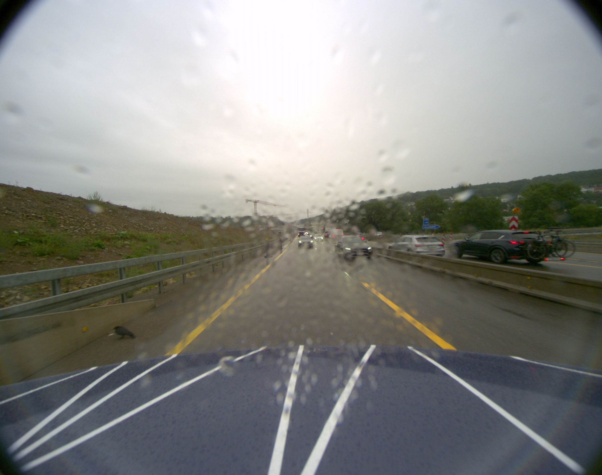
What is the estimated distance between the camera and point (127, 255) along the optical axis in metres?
11.0

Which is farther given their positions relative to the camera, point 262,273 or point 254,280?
point 262,273

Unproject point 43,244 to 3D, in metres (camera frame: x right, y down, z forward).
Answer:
(-9.74, 0.16, 7.97)

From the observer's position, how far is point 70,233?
10.1 meters

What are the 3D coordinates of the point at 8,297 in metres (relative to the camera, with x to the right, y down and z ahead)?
(-4.12, 0.81, 2.96)

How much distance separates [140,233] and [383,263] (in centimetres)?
1635

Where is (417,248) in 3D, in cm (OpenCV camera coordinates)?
(621, 44, 1136)

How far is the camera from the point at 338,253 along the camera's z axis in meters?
15.5

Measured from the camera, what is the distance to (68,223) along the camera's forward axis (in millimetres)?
10824

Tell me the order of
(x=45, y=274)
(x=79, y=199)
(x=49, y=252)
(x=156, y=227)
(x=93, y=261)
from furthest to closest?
(x=156, y=227)
(x=79, y=199)
(x=93, y=261)
(x=49, y=252)
(x=45, y=274)

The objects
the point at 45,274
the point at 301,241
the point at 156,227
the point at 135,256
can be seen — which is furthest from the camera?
the point at 301,241

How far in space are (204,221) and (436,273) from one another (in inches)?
1243

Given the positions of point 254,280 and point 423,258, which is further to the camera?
point 423,258

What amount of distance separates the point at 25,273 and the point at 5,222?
4.03m

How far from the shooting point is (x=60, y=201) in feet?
41.2

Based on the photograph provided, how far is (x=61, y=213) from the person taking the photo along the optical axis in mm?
11250

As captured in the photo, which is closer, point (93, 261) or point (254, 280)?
point (254, 280)

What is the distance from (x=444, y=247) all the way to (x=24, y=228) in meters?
18.9

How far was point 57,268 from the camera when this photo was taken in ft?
24.6

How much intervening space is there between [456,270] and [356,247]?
7016 mm

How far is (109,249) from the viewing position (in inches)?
418

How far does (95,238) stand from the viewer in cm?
1096

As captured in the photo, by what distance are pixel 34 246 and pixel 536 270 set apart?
19956 mm
